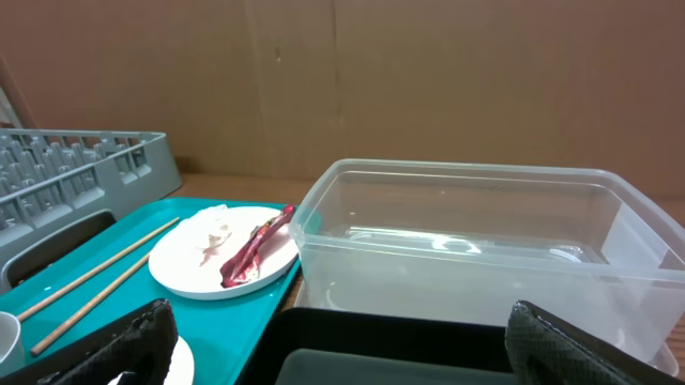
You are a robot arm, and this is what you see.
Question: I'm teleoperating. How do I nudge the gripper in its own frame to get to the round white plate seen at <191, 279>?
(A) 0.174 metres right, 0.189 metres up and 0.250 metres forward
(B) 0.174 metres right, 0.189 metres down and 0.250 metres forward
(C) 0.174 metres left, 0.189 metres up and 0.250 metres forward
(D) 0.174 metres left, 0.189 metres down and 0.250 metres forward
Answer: D

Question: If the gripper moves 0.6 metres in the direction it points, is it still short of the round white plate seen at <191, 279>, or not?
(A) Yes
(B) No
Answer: B

